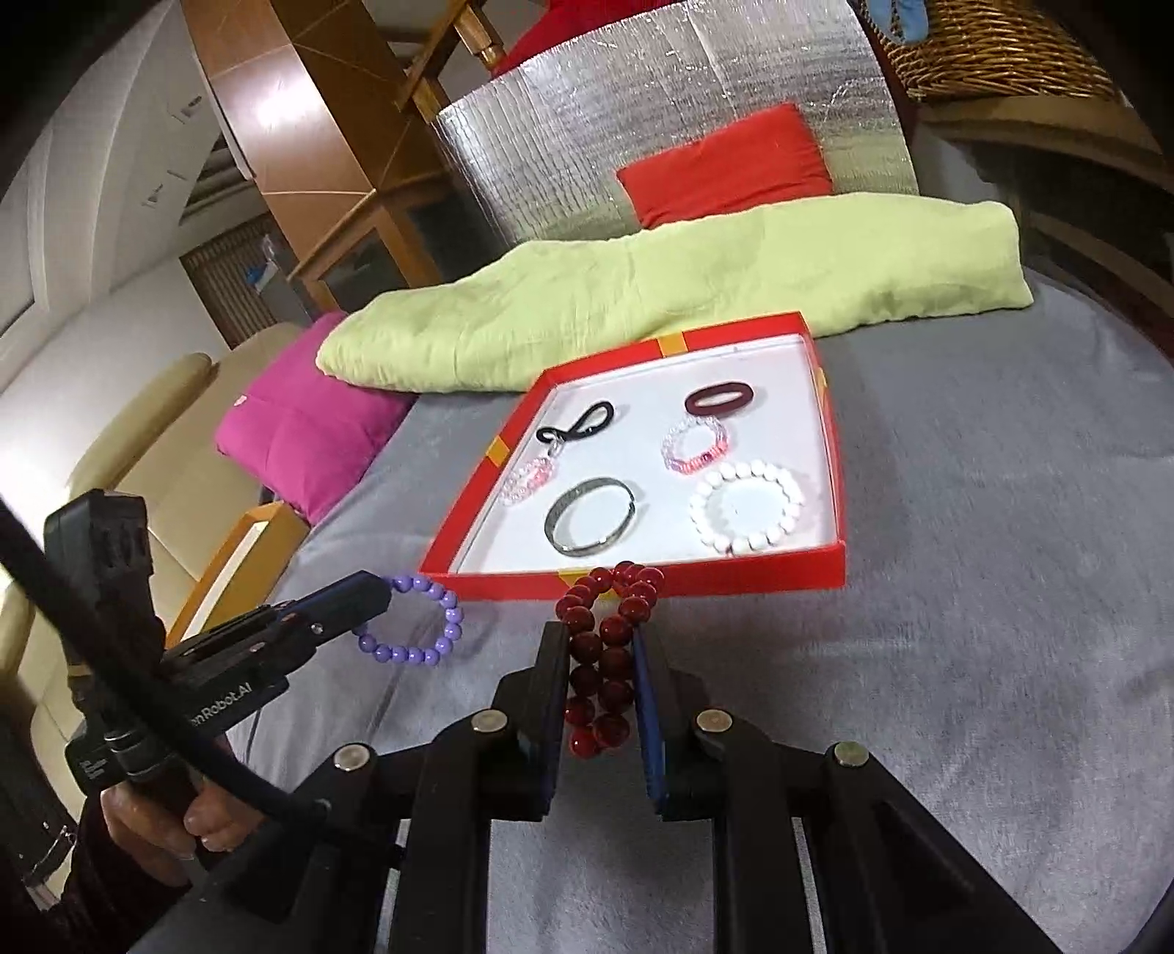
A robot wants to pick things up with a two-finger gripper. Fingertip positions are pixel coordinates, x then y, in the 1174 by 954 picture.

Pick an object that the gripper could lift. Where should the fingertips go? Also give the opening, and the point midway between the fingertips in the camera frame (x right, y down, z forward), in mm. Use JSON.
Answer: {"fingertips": [[537, 553], [644, 484]], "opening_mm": 83, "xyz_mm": [-3, 1, 292]}

